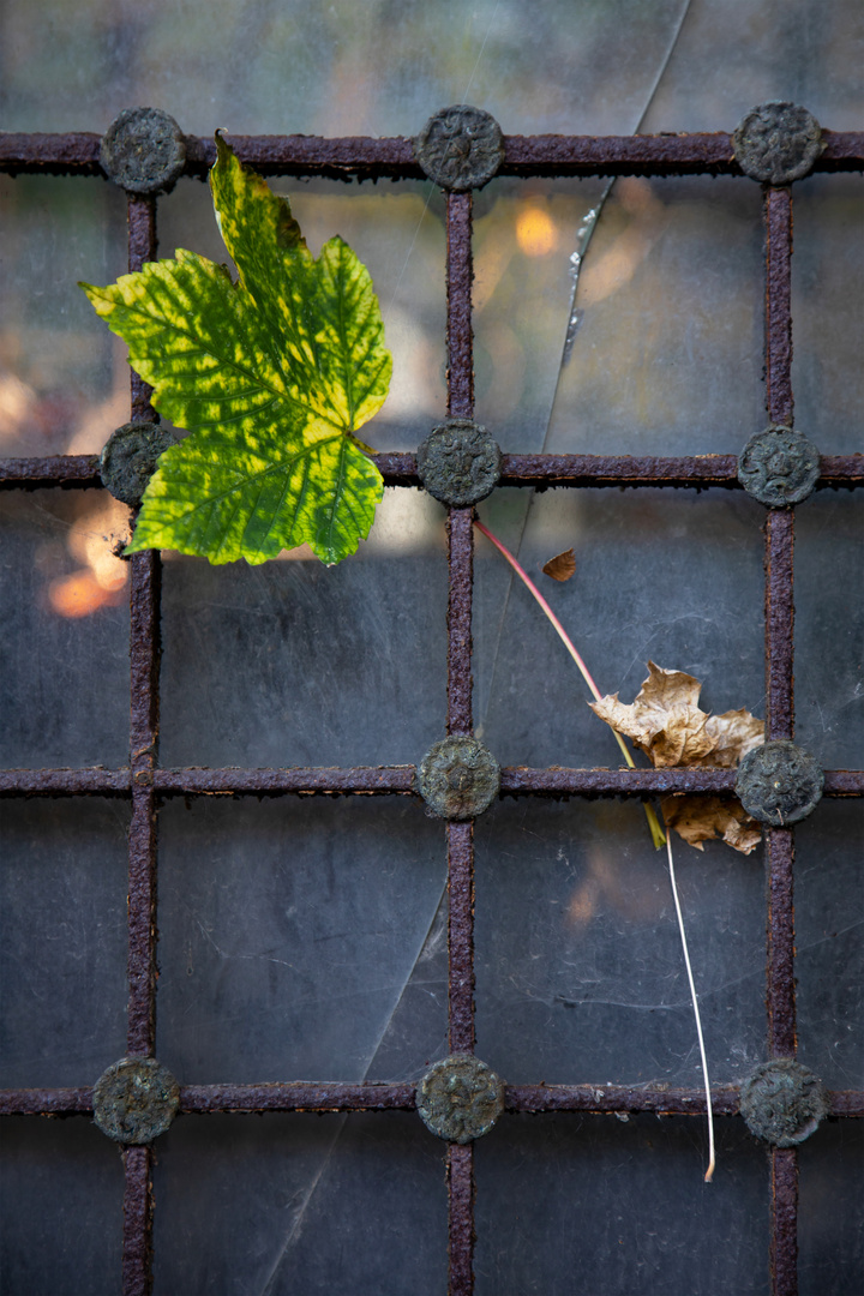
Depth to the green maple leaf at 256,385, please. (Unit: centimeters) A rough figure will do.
35 centimeters
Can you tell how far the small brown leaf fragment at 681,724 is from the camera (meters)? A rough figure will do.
0.38 meters
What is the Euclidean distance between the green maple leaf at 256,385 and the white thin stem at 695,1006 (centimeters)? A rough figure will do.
23 centimeters
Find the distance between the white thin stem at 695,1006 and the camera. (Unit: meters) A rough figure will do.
0.38 meters
